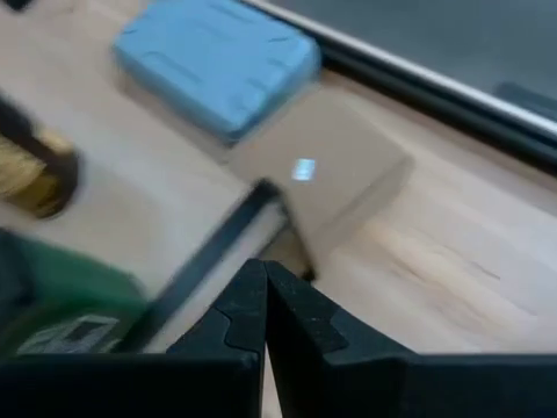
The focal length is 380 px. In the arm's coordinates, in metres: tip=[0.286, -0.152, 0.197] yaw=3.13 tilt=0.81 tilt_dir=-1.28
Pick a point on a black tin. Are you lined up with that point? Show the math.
Black tin: pixel (2, 314)
Going straight down, the gripper lands at: (321, 334)
Gap right in the image ≈ -0.070 m
Gap up in the image ≈ -0.012 m (measured in the arm's xy plane; from this camera angle, the point appears above the landing spot)
Image right, in the arm's axes = (cos(yaw), sin(yaw)) = (cos(3.13), sin(3.13)) = (-1.000, 0.012)
Image up, in the arm's axes = (-sin(yaw), cos(yaw)) = (-0.012, -1.000)
Move = gap right · image right + gap up · image up = -0.070 · (-1.000, 0.012) + (-0.012) · (-0.012, -1.000) = (0.070, 0.011) m
Goal = tip + move = (0.286, -0.152) + (0.070, 0.011) = (0.356, -0.141) m
Distance to move = √(0.070² + 0.011²) = 0.071 m
Lined up (within 0.02 m)? 0.071 ≥ 0.02, so no
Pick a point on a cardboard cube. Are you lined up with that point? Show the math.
Cardboard cube: pixel (322, 191)
Going straight down, the gripper lands at: (321, 334)
Gap right in the image ≈ 0.013 m
Gap up in the image ≈ 0.097 m
Image right, in the arm's axes = (cos(yaw), sin(yaw)) = (cos(3.13), sin(3.13)) = (-1.000, 0.012)
Image up, in the arm's axes = (-sin(yaw), cos(yaw)) = (-0.012, -1.000)
Move = gap right · image right + gap up · image up = 0.013 · (-1.000, 0.012) + 0.097 · (-0.012, -1.000) = (-0.014, -0.097) m
Goal = tip + move = (0.286, -0.152) + (-0.014, -0.097) = (0.272, -0.249) m
Distance to move = √((-0.014)² + (-0.097)²) = 0.098 m
Lined up (within 0.02 m)? 0.098 ≥ 0.02, so no
